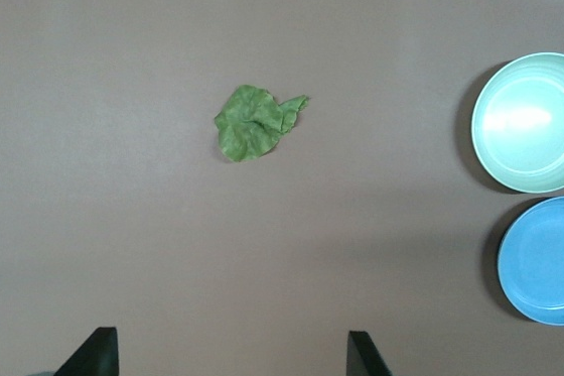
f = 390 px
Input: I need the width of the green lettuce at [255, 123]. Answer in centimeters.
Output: 9.5
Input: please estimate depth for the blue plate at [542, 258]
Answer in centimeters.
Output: 58.5
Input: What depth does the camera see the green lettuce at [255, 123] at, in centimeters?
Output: 56.8
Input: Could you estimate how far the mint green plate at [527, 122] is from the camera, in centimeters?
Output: 56.7
